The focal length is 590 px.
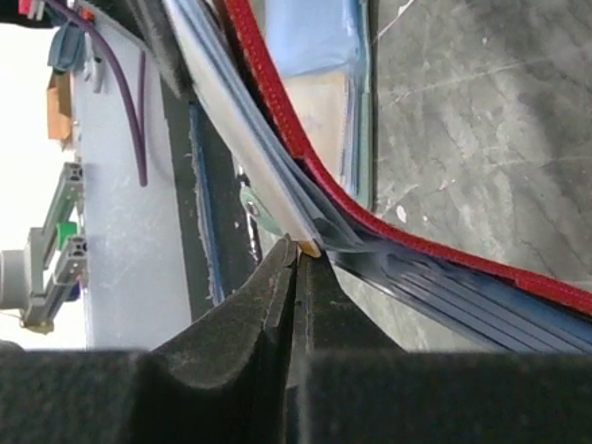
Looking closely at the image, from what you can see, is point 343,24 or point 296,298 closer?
point 296,298

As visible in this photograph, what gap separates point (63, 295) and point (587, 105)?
38.13 inches

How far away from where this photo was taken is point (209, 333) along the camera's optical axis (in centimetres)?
8.8

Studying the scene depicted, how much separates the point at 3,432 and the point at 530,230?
19.3 centimetres

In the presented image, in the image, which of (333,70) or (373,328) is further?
(333,70)

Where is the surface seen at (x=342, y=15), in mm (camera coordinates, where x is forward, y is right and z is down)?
(280, 23, -101)

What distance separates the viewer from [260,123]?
130mm

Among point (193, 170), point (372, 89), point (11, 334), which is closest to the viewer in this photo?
point (372, 89)

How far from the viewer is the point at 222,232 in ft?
1.411

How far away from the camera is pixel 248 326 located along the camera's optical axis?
3.56 inches

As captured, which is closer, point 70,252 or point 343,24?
point 343,24

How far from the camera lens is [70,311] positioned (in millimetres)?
1054

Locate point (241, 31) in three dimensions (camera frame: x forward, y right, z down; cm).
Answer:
(12.9, -1.2, -4.3)

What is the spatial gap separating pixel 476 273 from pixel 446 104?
0.361 feet

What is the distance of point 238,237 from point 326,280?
0.296 m

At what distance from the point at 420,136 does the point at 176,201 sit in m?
0.300

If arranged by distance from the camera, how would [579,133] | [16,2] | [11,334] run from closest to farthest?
[579,133]
[11,334]
[16,2]

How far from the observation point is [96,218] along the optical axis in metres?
0.794

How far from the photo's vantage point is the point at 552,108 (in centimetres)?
19.1

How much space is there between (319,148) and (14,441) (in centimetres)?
27.3

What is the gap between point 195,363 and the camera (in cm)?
7.5

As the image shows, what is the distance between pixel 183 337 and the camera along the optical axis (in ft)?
0.290

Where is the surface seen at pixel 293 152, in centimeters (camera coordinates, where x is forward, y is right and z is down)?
(13.1, 0.0, -1.6)
